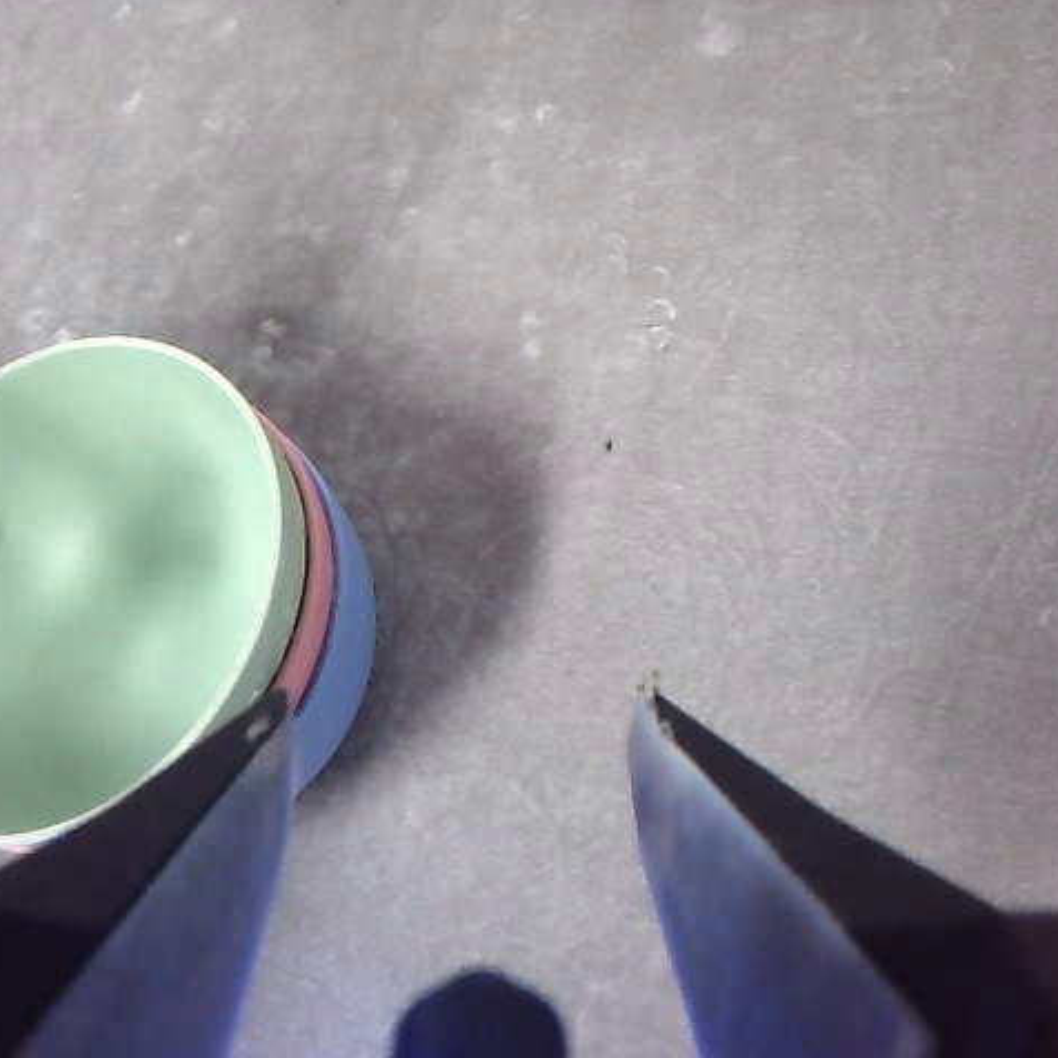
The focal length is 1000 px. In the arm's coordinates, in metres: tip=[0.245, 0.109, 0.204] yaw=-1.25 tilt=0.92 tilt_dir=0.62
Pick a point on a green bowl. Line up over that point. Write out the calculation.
Green bowl: at (72, 583)
Where the gripper would land: (688, 908)
Gap right in the image ≈ -0.199 m
Gap up in the image ≈ 0.108 m
Image right, in the arm's axes = (cos(yaw), sin(yaw)) = (cos(-1.25), sin(-1.25)) = (0.315, -0.949)
Image up, in the arm's axes = (-sin(yaw), cos(yaw)) = (0.949, 0.315)
Move = gap right * image right + gap up * image up = -0.199 * (0.315, -0.949) + 0.108 * (0.949, 0.315) = (0.040, 0.223) m
Target = tip + move = (0.245, 0.109) + (0.040, 0.223) = (0.285, 0.332) m
Length of the move = sqrt(0.040^2 + 0.223^2) = 0.227 m
Lined up before the move (within 0.02 m)? 0.227 >= 0.02, so no
